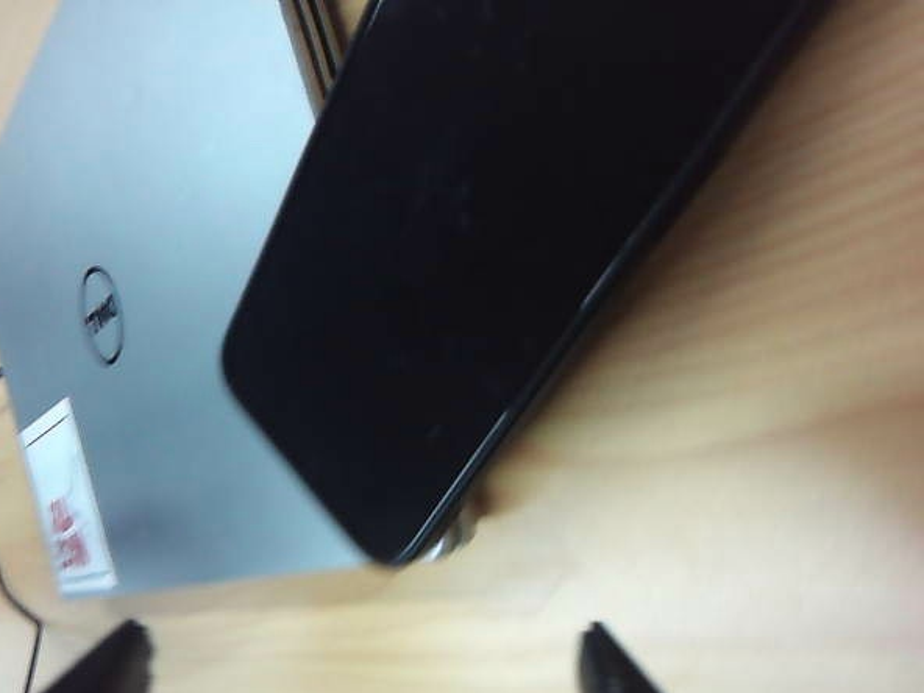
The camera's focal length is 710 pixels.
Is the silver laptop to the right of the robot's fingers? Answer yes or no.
No
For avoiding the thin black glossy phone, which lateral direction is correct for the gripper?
Left
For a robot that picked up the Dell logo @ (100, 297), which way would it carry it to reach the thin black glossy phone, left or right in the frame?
Right
